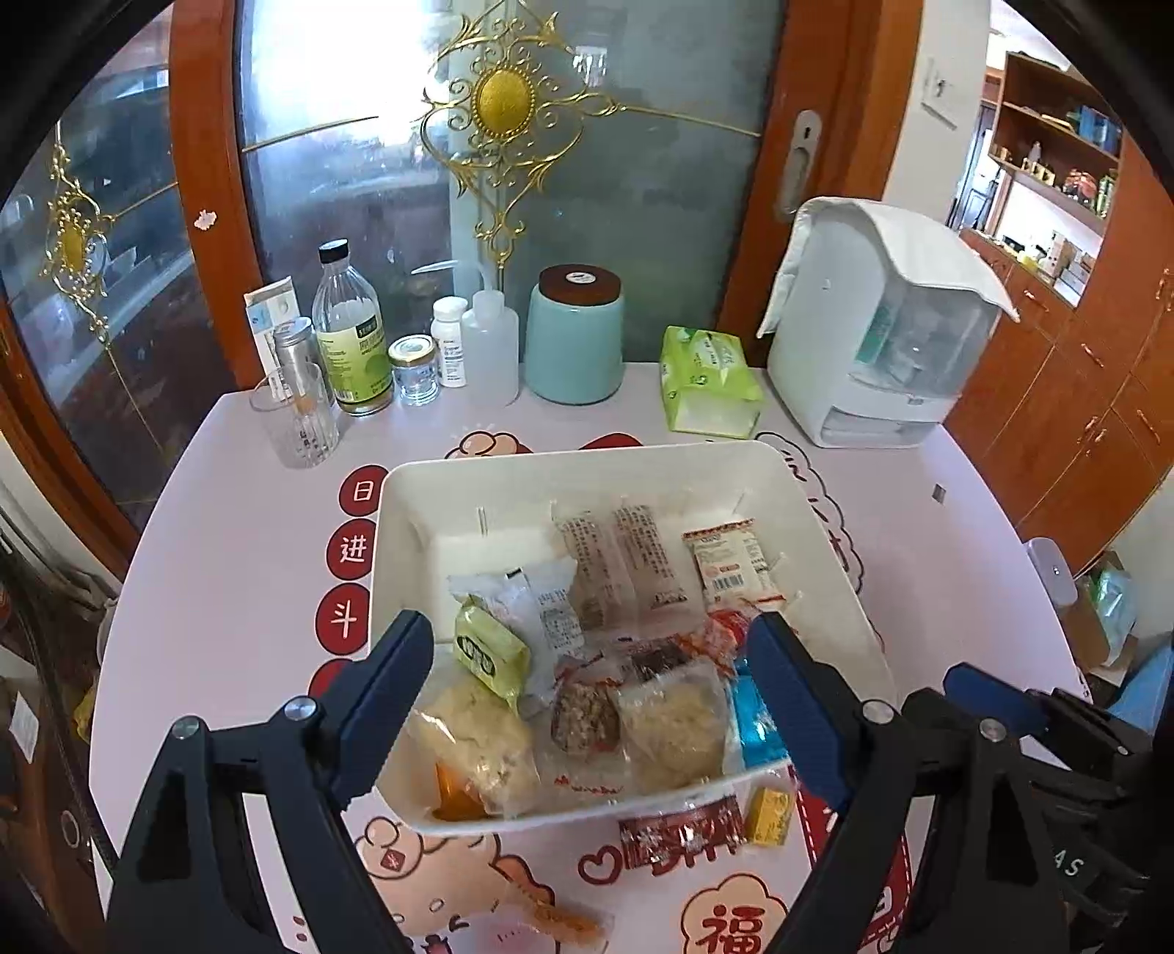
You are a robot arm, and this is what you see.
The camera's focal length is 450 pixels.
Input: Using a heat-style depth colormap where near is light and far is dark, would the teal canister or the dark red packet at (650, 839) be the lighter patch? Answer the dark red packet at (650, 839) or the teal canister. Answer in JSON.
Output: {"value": "the dark red packet"}
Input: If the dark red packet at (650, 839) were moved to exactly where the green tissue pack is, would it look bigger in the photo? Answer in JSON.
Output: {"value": "no"}
